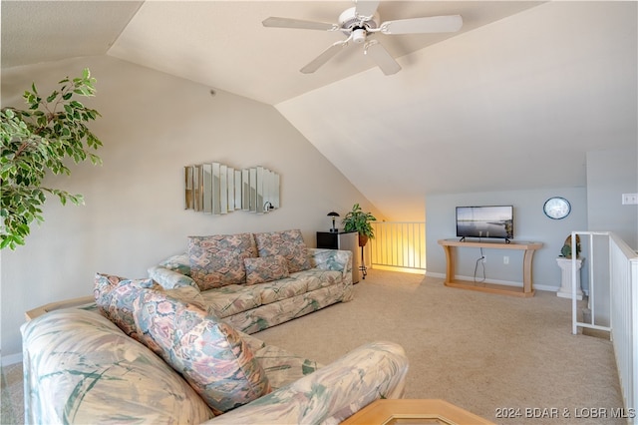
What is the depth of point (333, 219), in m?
4.93
